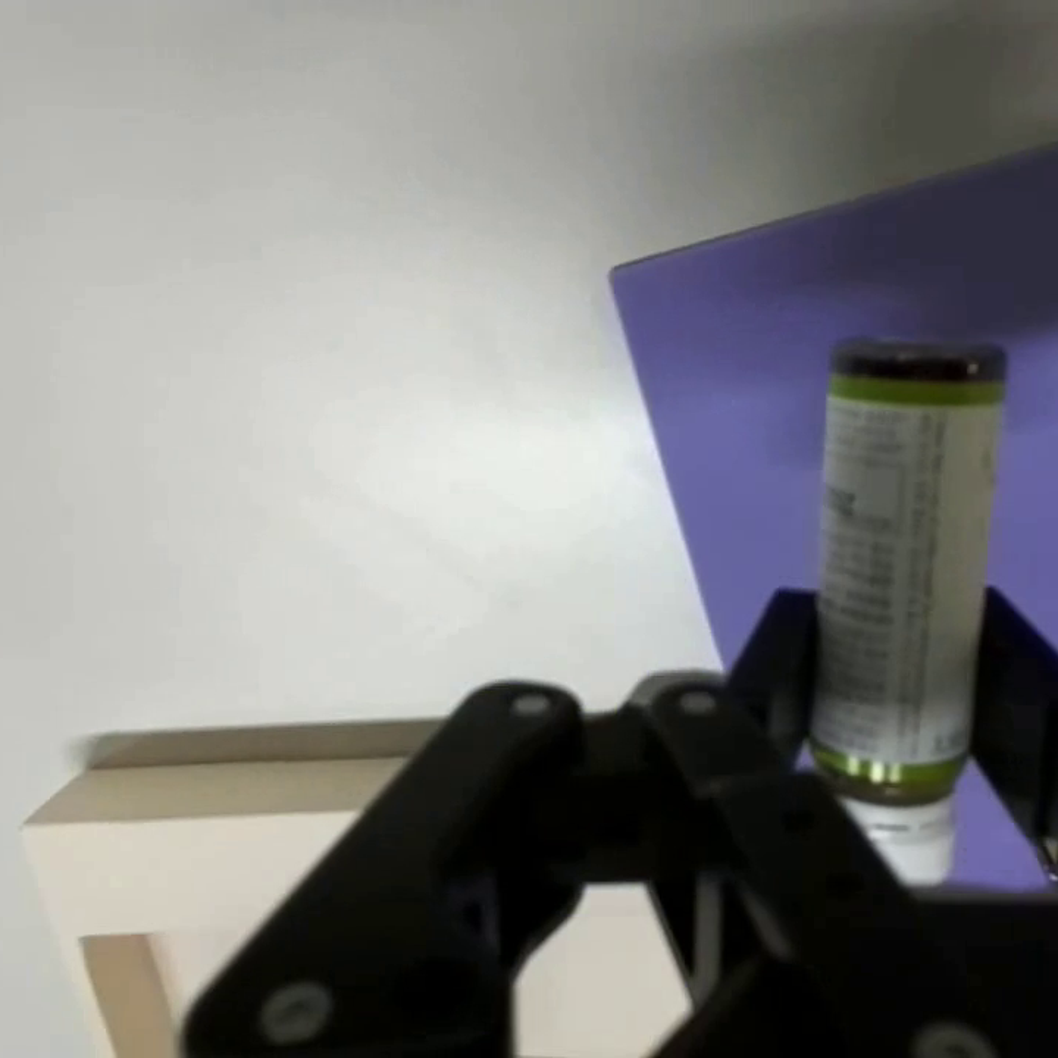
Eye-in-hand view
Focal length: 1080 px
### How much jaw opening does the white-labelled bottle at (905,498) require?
~0.023m

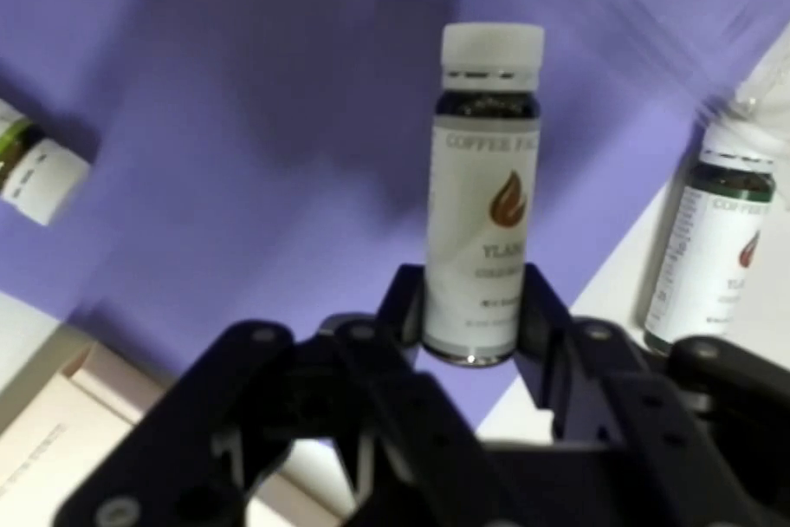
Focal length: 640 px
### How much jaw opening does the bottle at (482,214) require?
~0.023m

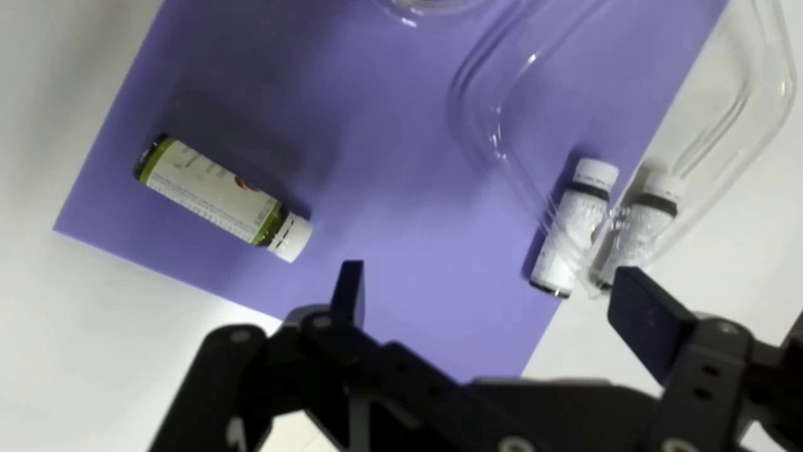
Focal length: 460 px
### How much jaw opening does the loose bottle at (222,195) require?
~0.024m

